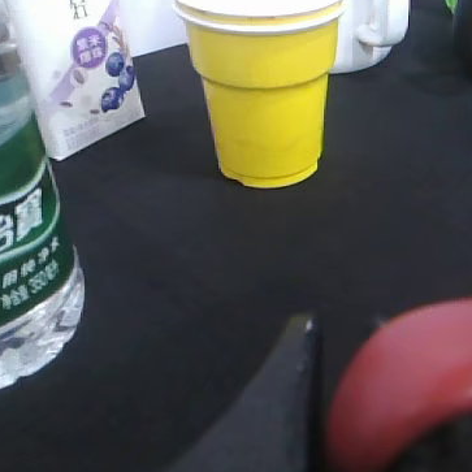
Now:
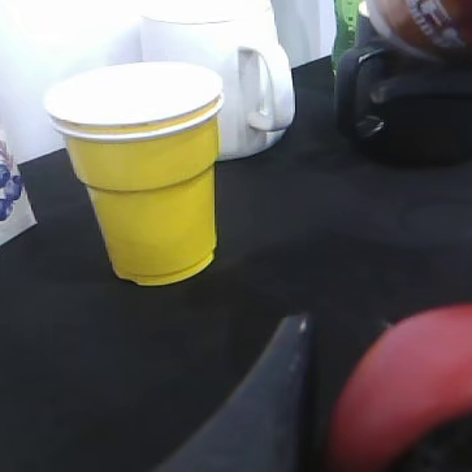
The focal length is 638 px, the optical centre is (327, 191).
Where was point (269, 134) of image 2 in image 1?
[377, 50]
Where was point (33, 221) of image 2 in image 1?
[142, 114]
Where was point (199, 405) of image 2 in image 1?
[304, 306]
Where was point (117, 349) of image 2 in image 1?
[224, 244]
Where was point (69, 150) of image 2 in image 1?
[189, 40]
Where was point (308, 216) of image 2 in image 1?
[415, 137]
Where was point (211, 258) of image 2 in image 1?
[315, 167]
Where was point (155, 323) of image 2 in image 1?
[260, 224]
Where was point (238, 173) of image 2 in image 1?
[346, 87]
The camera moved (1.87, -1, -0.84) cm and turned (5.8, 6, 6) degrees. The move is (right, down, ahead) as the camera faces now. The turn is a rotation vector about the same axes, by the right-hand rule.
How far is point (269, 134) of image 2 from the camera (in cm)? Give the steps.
Same point in image 1: (377, 50)
Lens distortion: small
Corrected for the turn = (377, 50) rotated by (-5.8, -6, -6) degrees = (298, 116)
Shift in x = 298 - 269 = 29 px
Pixels from centre = 298 - 327 = -29 px
Depth = (focal length * move right - pixels from centre * move ahead) / shift = (638 * 1.87 - (-29) * (-0.84)) / 29 = (1193.06 - 24.36) / 29 = 1168.7 / 29 = 40.3 cm
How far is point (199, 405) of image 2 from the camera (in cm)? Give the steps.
Same point in image 1: (304, 306)
Lens distortion: small
Corrected for the turn = (304, 306) rotated by (-5.8, -6, -6) degrees = (251, 381)
Shift in x = 251 - 199 = 52 px
Pixels from centre = 251 - 327 = -76 px
Depth = (focal length * move right - pixels from centre * move ahead) / shift = (638 * 1.87 - (-76) * (-0.84)) / 52 = (1193.06 - 63.84) / 52 = 1129.22 / 52 = 21.7 cm
